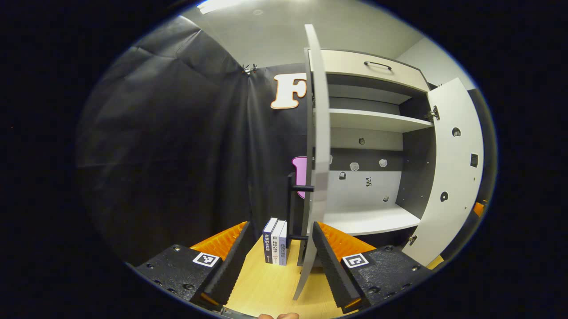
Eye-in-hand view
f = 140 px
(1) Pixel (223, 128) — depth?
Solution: Around 0.77 meters.
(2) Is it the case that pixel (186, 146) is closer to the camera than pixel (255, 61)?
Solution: Yes.
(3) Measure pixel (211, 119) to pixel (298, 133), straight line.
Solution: Around 0.49 meters.
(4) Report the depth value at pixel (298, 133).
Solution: Around 0.76 meters.
